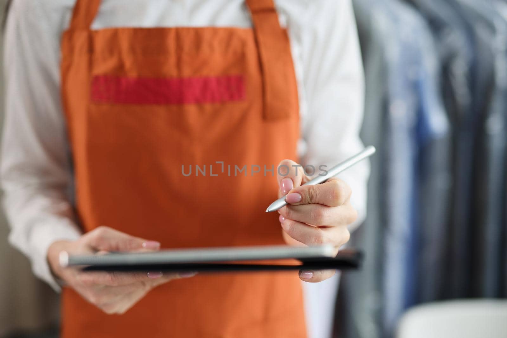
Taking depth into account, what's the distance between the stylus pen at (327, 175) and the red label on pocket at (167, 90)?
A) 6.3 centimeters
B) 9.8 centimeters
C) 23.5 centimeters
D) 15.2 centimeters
C
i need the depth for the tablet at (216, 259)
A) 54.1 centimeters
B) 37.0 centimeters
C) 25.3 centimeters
A
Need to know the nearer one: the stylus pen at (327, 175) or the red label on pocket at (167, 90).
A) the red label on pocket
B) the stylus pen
B
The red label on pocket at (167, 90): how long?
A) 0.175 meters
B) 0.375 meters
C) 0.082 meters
A
